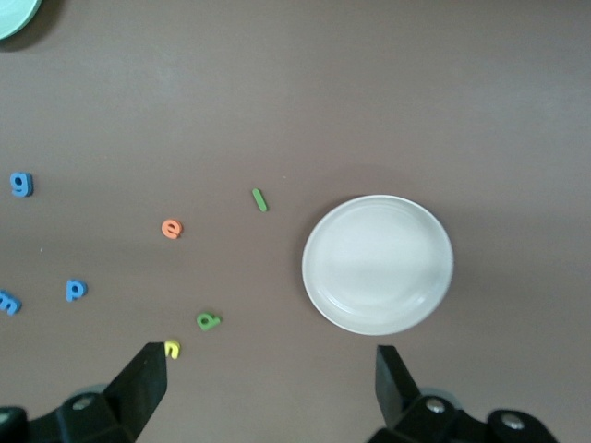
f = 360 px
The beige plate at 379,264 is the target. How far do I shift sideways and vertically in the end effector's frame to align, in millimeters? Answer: 127 to the right; 37 down
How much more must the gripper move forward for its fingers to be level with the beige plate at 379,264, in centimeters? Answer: 33.1
